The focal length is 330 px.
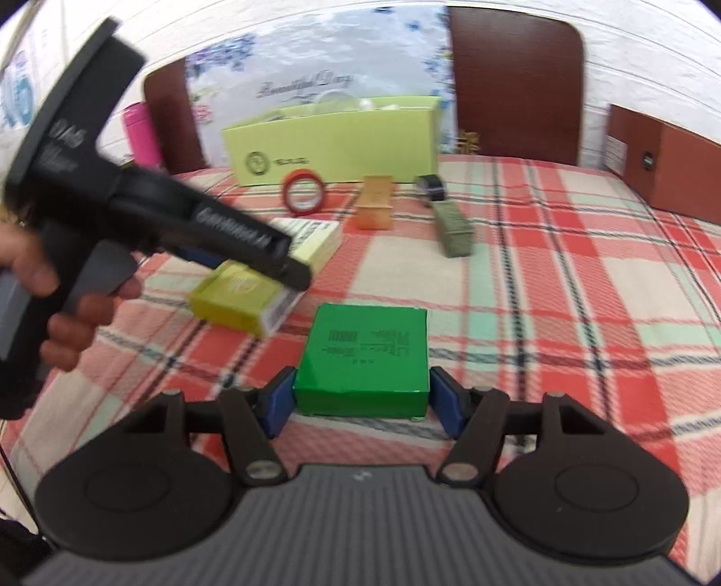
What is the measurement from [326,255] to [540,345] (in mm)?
167

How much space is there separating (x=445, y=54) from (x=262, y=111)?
1.076 feet

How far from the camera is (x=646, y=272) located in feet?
0.691

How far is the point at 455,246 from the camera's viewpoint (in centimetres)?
25.1

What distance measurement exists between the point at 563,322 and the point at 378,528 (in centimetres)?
19.3

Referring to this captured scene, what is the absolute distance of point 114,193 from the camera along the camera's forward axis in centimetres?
10.7

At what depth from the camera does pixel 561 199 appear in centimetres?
32.0

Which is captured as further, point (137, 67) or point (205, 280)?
point (205, 280)

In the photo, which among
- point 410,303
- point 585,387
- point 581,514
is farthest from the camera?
point 410,303

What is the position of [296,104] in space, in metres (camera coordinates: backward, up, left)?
(-0.499, 0.318, 0.109)

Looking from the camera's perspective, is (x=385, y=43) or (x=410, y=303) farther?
(x=385, y=43)

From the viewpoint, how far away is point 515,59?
14.37 inches

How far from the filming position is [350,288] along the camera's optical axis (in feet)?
0.774

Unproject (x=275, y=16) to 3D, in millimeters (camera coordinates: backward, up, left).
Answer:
(-422, 477, 148)

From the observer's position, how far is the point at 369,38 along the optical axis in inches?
15.91

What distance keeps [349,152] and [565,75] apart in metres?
0.357

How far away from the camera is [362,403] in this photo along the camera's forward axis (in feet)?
0.405

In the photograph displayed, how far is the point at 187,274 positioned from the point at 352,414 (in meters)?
0.222

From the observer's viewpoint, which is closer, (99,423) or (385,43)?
(99,423)

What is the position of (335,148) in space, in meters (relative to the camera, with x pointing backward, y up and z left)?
(-0.373, 0.170, 0.030)

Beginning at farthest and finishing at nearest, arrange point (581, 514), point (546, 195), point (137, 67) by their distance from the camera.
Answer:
1. point (546, 195)
2. point (137, 67)
3. point (581, 514)

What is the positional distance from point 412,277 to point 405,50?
0.388 meters

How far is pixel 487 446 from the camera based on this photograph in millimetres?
65
